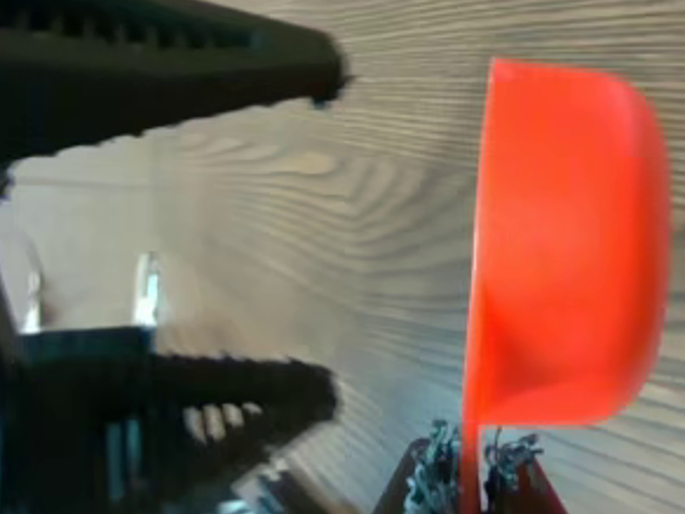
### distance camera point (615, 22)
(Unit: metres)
0.230 m

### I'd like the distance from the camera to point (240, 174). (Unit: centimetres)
58.1 cm

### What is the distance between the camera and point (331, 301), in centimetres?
44.0 cm

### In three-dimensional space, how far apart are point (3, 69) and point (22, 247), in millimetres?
729 mm

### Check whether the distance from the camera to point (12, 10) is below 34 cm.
Yes

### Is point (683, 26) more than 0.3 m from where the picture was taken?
No

